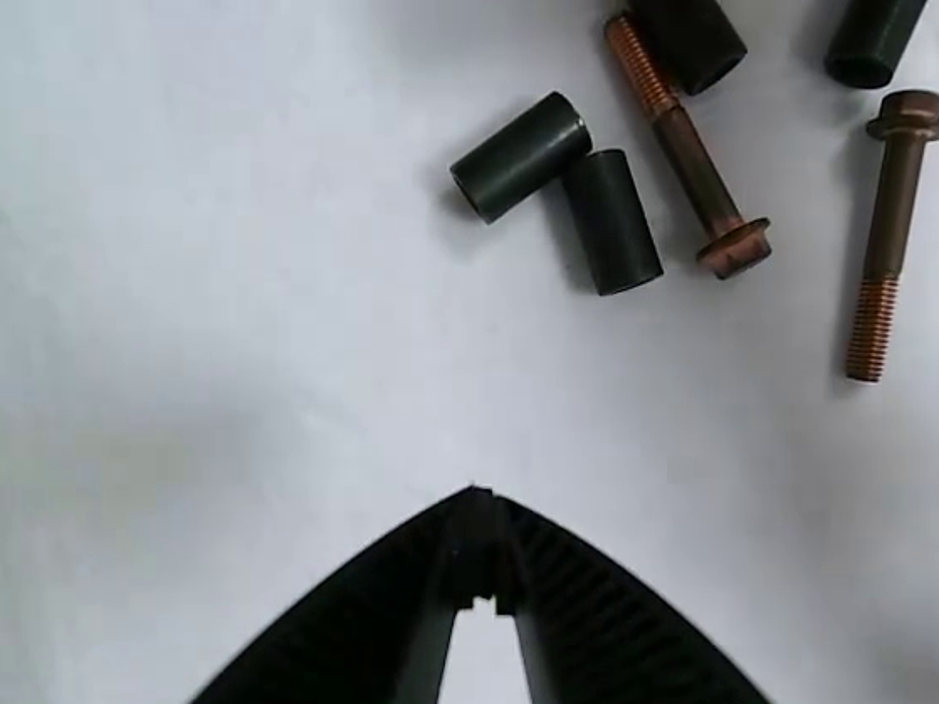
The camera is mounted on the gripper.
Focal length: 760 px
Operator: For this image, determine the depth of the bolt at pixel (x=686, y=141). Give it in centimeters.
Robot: 19.8 cm
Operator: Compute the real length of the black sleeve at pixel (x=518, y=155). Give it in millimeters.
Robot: 36 mm
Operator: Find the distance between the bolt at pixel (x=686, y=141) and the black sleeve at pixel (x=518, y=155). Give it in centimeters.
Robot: 4.4 cm
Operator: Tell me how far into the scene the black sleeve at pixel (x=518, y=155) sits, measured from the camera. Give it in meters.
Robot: 0.192 m
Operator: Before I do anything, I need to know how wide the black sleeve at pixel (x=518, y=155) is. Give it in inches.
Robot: 0.7 in
